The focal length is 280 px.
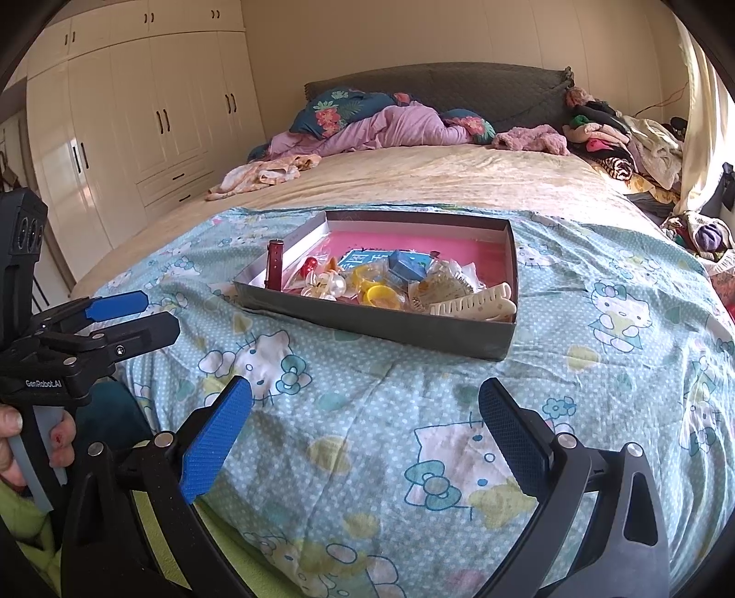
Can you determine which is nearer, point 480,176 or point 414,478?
point 414,478

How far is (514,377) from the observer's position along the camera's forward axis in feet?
0.654

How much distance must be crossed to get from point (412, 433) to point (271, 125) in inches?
125.71

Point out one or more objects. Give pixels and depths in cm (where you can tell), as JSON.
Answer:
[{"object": "yellow ring", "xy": [381, 295]}, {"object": "cream hair clip", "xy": [478, 304], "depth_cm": 21.3}, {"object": "blue packet", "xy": [407, 267], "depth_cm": 27.6}]

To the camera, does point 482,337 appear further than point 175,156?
No

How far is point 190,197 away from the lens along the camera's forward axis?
6.555ft

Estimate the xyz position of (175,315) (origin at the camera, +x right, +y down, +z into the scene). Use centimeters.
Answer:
(-27.5, 1.9, 34.3)

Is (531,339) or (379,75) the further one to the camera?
(379,75)

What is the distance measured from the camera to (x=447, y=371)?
0.730 feet

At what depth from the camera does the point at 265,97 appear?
225.3 cm

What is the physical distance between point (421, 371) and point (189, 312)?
12.38 inches

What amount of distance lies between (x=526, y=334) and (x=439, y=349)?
0.283ft

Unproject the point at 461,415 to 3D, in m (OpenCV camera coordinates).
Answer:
(0.072, 0.084, 0.189)

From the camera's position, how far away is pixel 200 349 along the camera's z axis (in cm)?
28.1

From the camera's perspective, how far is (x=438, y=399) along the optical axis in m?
0.205

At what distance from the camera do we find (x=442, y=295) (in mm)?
246

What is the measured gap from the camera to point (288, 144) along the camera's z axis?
4.464 ft

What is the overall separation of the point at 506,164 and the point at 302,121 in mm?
1074
